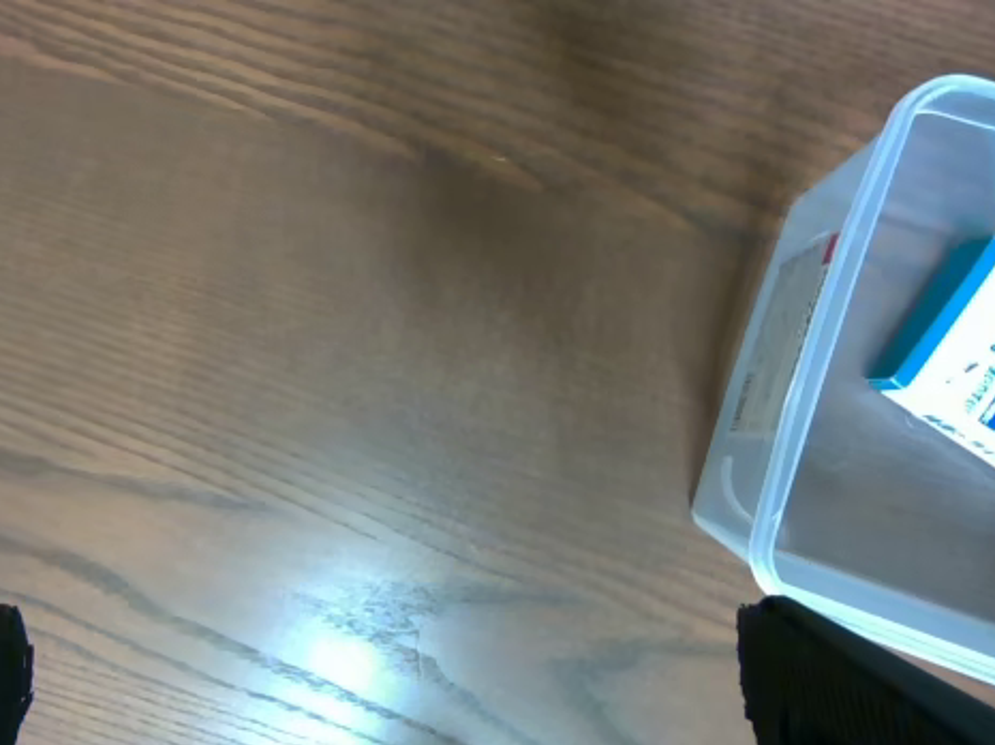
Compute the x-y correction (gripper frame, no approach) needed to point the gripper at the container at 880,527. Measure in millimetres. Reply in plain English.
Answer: The gripper should go 217mm right and 125mm down.
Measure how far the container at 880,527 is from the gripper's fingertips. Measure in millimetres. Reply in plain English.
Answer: That's about 311mm.
